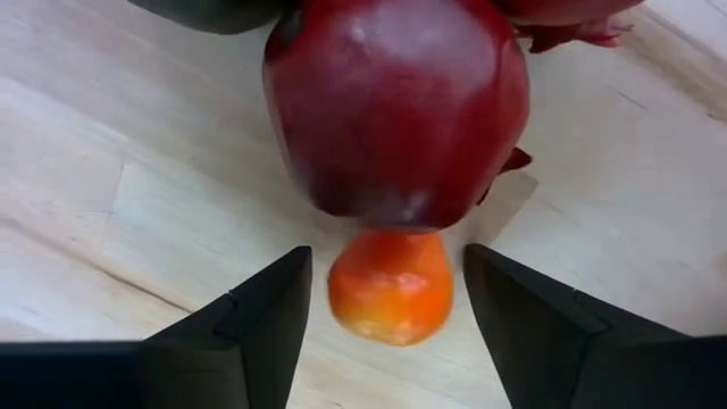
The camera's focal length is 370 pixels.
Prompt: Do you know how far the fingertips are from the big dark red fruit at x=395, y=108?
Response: It's 2.6 inches.

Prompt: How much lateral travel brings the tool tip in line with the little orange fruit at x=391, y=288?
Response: Roughly 0.1 inches to the left for the little orange fruit at x=391, y=288.

